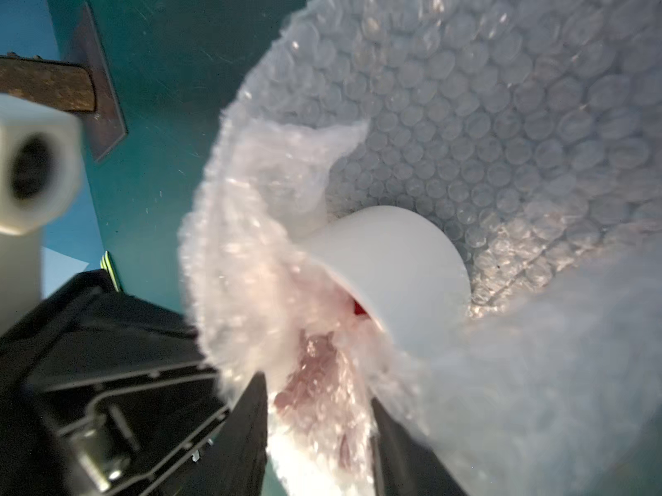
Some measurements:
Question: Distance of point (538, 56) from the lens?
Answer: approximately 98 millimetres

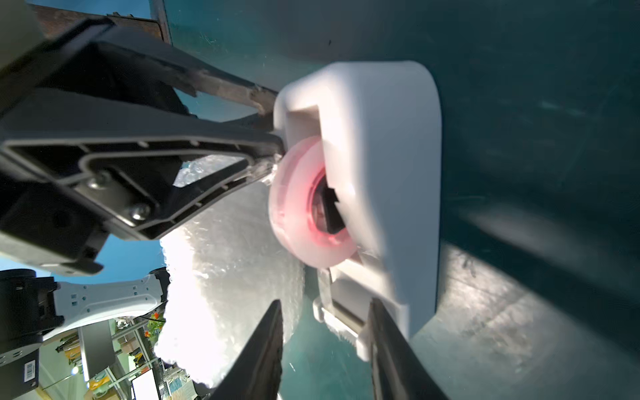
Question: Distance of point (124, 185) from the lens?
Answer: approximately 91 millimetres

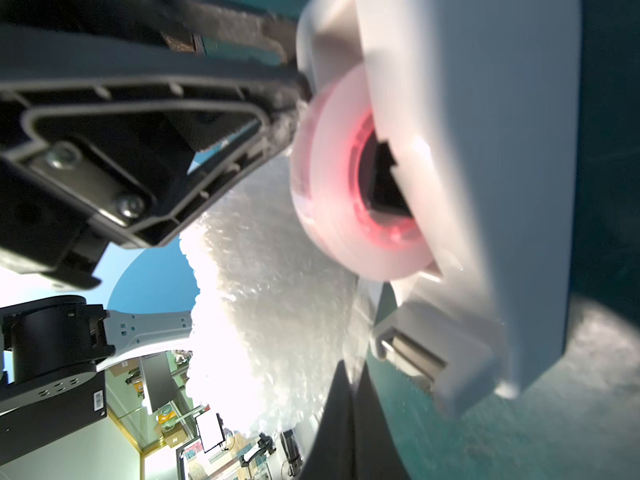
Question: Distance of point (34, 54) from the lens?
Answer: approximately 66 millimetres

